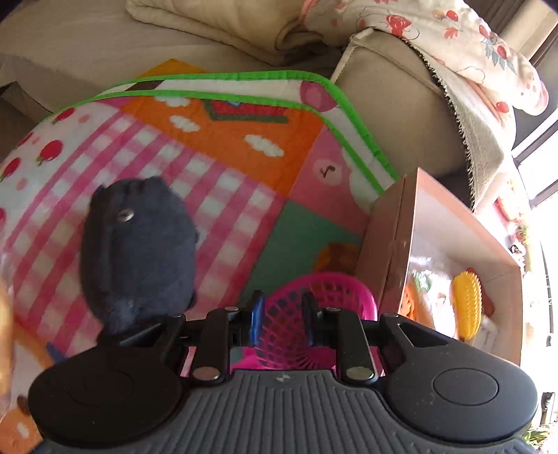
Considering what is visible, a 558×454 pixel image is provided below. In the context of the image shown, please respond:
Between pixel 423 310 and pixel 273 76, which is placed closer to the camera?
pixel 423 310

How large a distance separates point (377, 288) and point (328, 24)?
0.353m

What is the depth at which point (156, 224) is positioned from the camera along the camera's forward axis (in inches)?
4.40

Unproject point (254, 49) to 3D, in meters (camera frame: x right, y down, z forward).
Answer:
(-0.054, -0.358, 0.407)

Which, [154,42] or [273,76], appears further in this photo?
[154,42]

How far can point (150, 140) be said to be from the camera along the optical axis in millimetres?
202

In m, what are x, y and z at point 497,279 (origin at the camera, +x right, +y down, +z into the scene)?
(0.259, 0.053, 0.231)

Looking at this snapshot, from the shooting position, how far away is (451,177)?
0.268m

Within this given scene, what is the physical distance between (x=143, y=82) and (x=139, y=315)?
27.7 centimetres

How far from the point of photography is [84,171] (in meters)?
0.168

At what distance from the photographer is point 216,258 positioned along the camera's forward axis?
0.600 feet

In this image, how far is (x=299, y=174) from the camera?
24.1 centimetres

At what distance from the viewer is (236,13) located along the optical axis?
1.124 feet

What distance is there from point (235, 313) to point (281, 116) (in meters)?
0.229

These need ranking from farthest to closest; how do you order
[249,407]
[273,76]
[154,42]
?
[154,42] > [273,76] > [249,407]

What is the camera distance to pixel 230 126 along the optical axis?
239mm

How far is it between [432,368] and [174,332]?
7.7 cm

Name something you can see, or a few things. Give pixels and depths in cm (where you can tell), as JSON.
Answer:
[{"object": "yellow toy corn", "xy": [467, 307], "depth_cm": 18.6}, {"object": "floral blanket", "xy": [471, 38]}, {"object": "pink toy net scoop", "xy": [285, 333]}, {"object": "black plush toy", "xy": [140, 251], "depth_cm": 10.2}, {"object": "brown cardboard box", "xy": [391, 238], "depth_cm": 17.9}]
